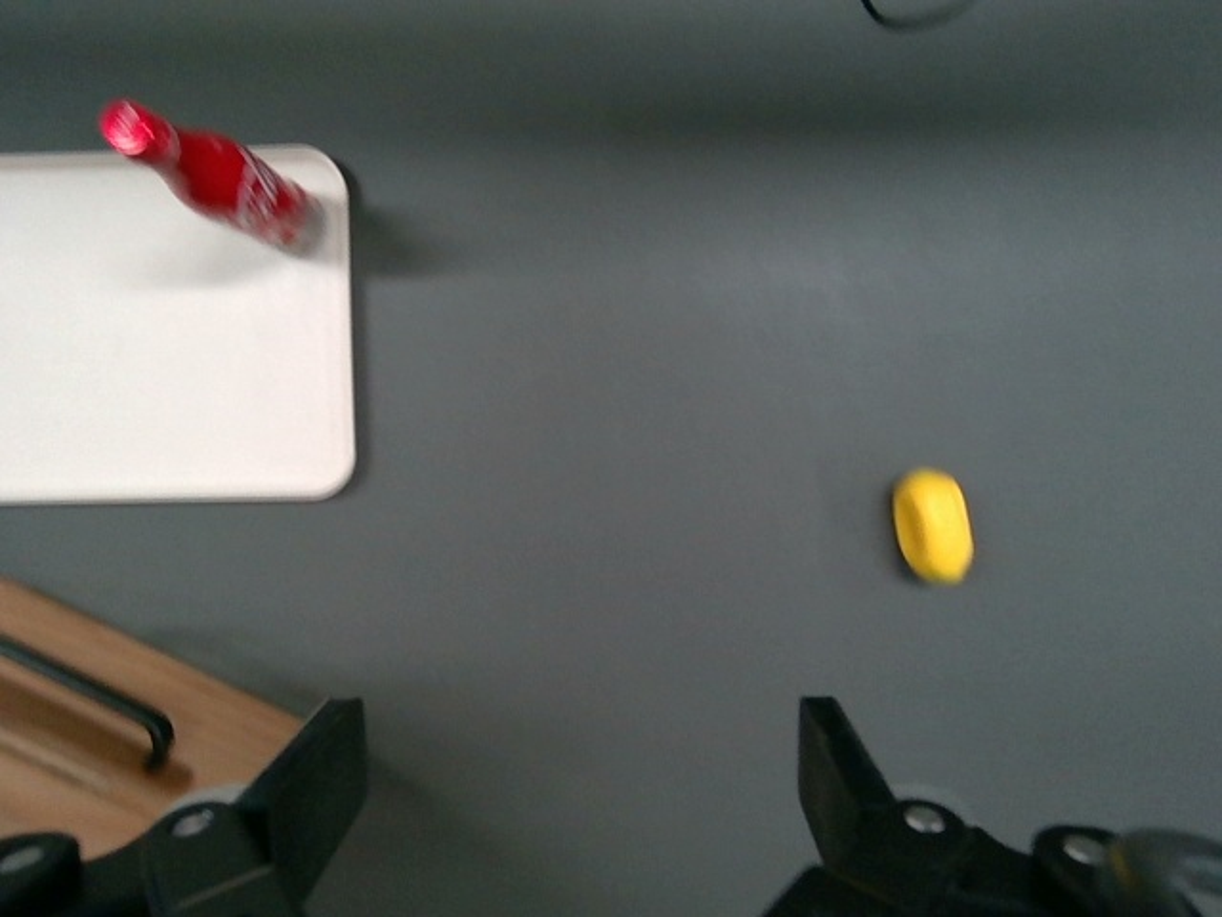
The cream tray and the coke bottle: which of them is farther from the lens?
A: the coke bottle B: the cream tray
B
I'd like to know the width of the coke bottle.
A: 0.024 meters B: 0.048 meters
B
